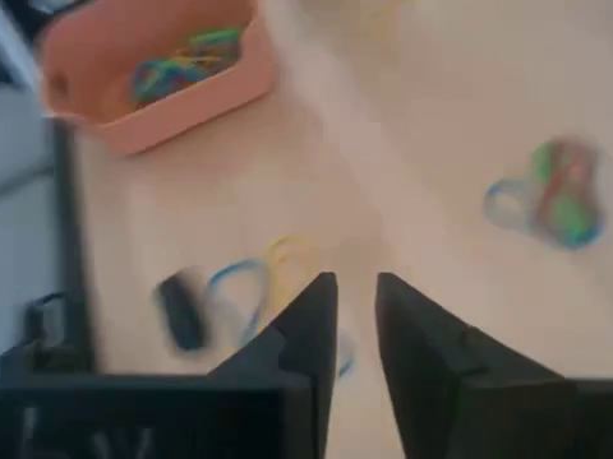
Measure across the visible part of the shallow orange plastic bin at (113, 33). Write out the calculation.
Actual size ≈ 20.8 cm
Edges: (44, 77), (275, 77)
Apparent size = 275 - 44 = 231 px
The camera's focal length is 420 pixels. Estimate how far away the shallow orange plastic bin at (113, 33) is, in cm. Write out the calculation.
Distance = focal length × actual size / apparent size = 420 × 20.8 / 231 = 37.8 cm
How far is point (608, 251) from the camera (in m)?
0.258
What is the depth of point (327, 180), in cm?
33.5
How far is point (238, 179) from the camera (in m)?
0.358
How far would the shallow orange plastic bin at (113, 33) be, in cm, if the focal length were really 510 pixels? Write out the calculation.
Distance = focal length × actual size / apparent size = 510 × 20.8 / 231 = 45.9 cm
